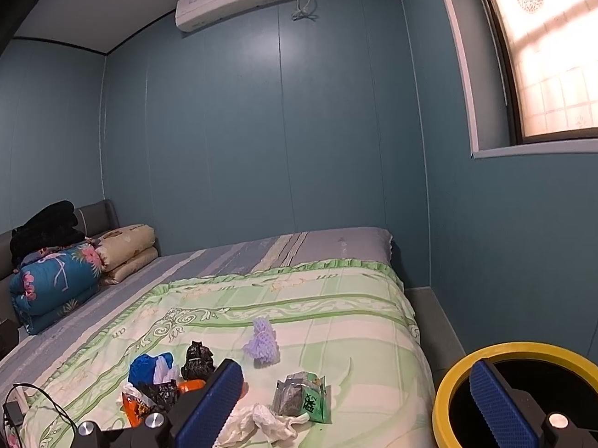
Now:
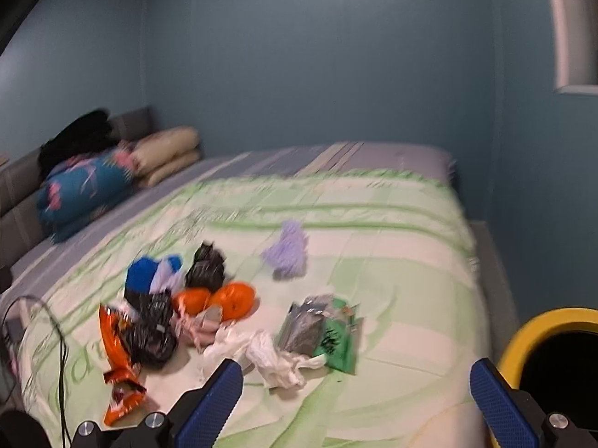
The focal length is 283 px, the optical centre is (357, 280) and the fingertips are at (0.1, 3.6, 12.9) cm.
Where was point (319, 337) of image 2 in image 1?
[302, 401]
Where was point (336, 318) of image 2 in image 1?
[311, 387]
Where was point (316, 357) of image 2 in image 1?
[302, 415]
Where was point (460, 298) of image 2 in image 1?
[402, 359]
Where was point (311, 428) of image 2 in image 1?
out of view
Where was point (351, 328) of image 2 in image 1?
[322, 393]
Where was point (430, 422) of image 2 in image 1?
[390, 445]
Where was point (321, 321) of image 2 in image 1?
[301, 390]
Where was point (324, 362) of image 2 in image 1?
[308, 418]
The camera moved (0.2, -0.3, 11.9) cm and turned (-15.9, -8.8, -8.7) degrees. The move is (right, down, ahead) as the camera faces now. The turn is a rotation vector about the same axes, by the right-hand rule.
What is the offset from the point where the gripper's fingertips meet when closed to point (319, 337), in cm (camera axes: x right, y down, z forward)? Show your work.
Same point in image 1: (302, 401)
Lens distortion: too large to triangulate
Depth ≈ 25.9 cm
Right of the camera ≈ -3.5 cm
Down from the camera ≈ 5.4 cm
From the fingertips = (right, down, depth) − fingertips = (-3.5, 5.4, 25.9) − (0.1, 3.6, 12.9) = (-3.6, 1.8, 13.0) cm
Would closing now pinch that exact spot? no
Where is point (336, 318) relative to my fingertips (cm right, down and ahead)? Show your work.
Same point in image 1: (311, 387)
Lens distortion: too large to triangulate
Depth ≈ 26.7 cm
Right of the camera = (x − centre x) × depth ÷ focal length = (336 − 357) × 26.7 ÷ 283 = -2.0 cm
Down from the camera = (y − centre y) × depth ÷ focal length = (318 − 280) × 26.7 ÷ 283 = 3.6 cm
From the fingertips = (right, down, depth) − fingertips = (-2.0, 3.6, 26.7) − (0.1, 3.6, 12.9) = (-2.1, 0.0, 13.8) cm
Would closing now pinch that exact spot? no
